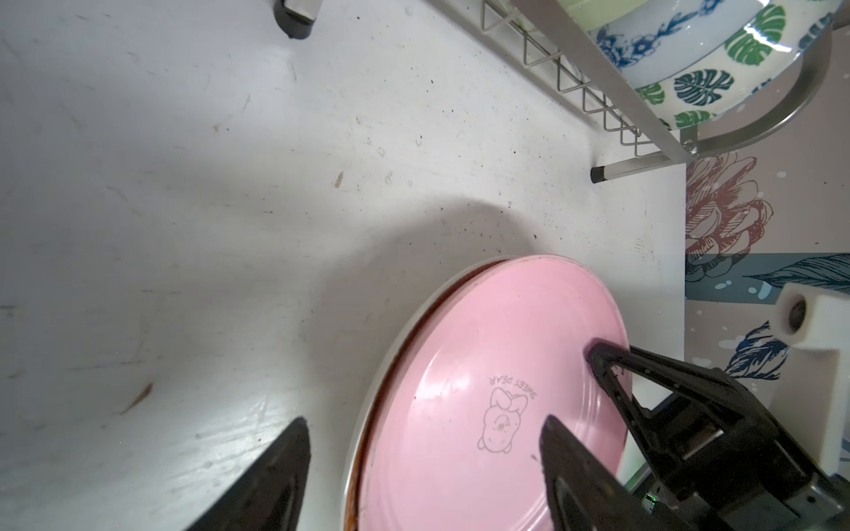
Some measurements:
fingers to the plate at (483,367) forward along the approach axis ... 71 mm
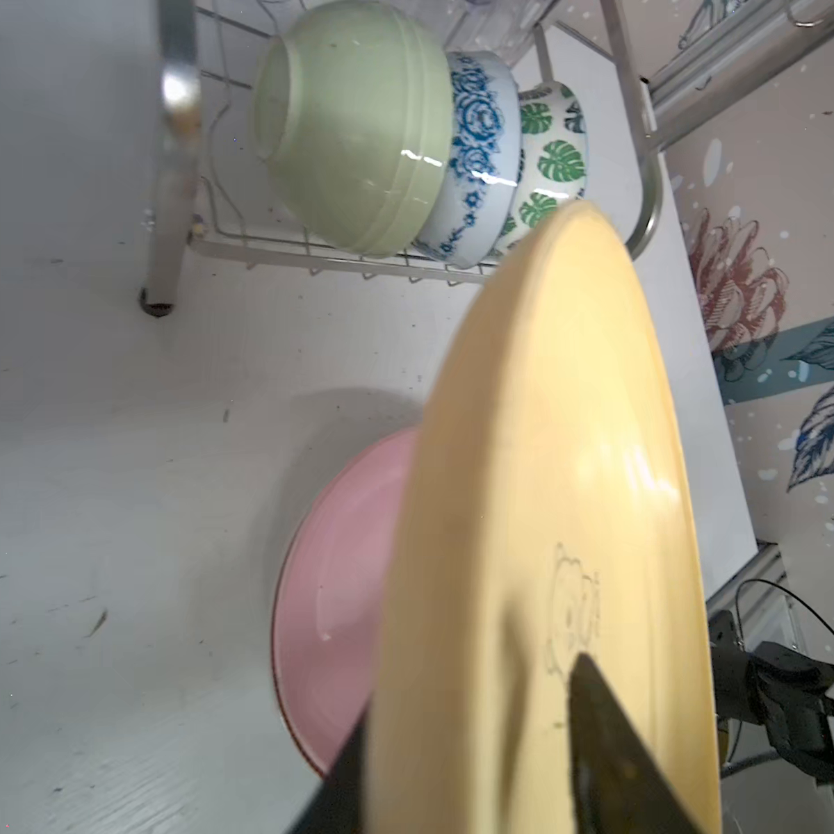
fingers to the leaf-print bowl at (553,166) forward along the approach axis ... 250 mm
